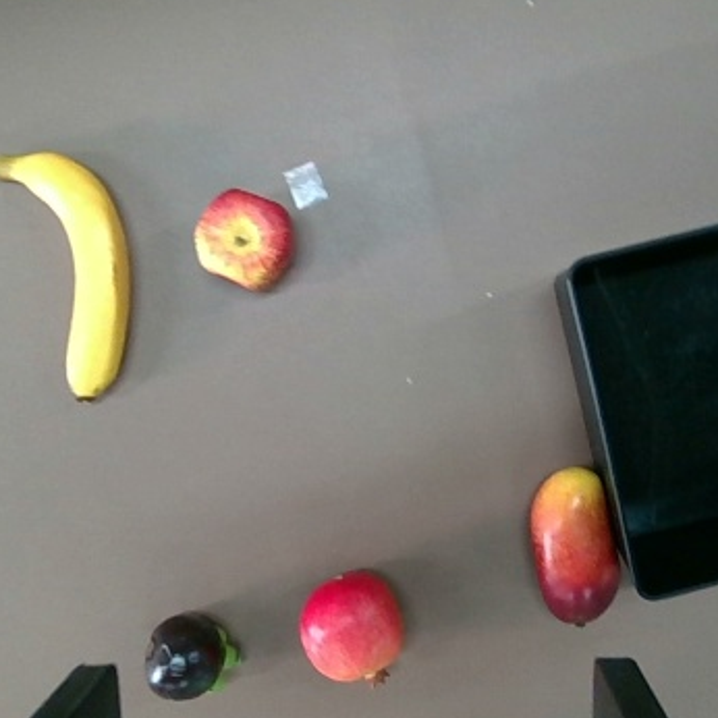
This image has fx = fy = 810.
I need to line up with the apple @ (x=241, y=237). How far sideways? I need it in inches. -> Roughly 4.3in left for the apple @ (x=241, y=237).
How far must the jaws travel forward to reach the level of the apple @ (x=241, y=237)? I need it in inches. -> Something like 16.0in.
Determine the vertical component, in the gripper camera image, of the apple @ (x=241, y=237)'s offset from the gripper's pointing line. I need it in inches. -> I'd say 4.9in up.
